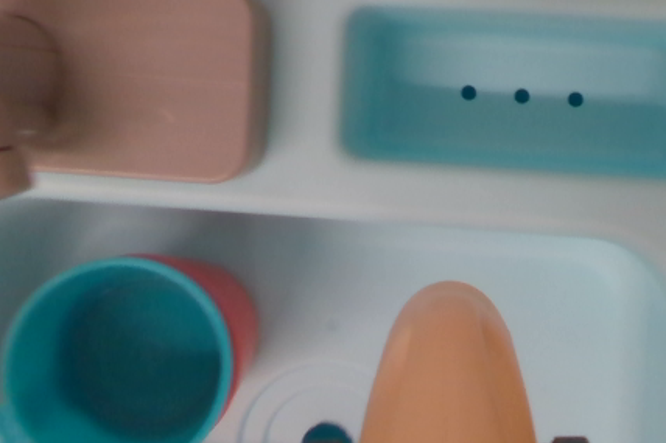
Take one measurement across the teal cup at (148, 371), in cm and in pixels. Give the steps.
Physical span ≈ 6.0 cm
Edge pixels: (3, 352), (233, 383)
Apparent span = √((233 − 3)² + (383 − 352)²) = 232 px
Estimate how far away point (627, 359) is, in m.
0.305
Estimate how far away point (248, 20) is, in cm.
23.3
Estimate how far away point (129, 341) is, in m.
0.295
